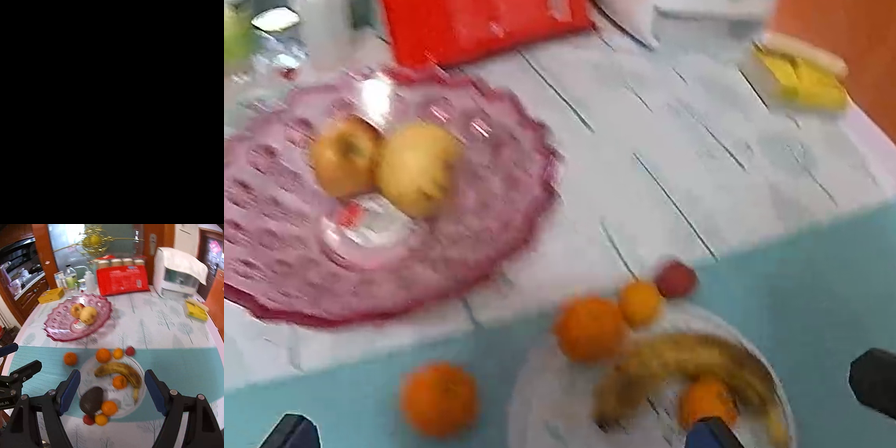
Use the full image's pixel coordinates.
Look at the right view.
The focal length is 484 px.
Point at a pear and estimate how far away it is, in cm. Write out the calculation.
Position in the image: (418, 168)
Edge pixels: (402, 213), (428, 122)
Apparent span = √((428 - 402)² + (213 - 122)²) = 95 px
Actual span ≈ 7.2 cm
Depth = focal length · actual span / apparent span = 484 · 7.2 / 95 = 36.7 cm
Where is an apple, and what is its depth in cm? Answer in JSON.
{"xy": [342, 156], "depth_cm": 35.2}
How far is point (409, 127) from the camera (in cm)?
34.9
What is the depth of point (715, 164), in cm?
45.0
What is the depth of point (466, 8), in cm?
47.1
